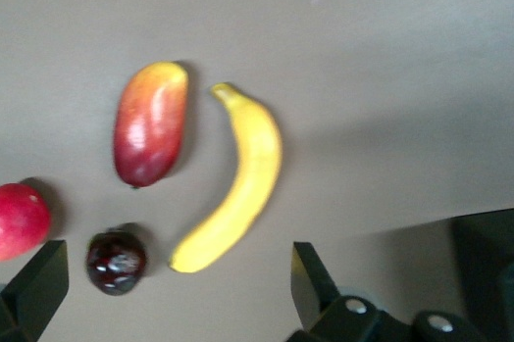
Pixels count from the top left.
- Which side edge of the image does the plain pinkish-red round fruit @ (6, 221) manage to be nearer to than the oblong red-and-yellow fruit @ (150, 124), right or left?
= left
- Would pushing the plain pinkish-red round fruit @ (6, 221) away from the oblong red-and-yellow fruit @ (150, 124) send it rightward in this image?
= no
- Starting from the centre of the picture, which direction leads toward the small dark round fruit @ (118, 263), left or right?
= left
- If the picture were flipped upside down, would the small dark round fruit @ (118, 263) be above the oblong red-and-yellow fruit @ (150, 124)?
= yes
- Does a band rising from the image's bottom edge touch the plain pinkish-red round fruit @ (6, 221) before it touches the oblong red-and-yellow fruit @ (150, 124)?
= yes
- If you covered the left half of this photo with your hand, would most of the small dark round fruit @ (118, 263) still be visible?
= no
